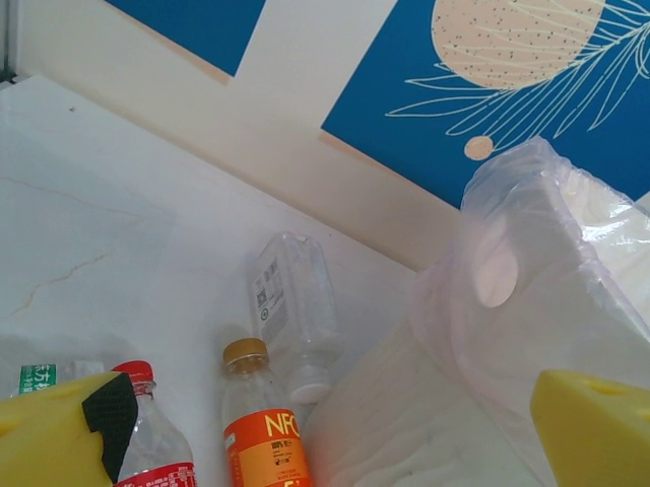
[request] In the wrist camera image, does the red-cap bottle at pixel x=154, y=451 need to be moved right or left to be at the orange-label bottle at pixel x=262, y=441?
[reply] right
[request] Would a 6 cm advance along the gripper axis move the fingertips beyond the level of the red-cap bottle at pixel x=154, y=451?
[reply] nope
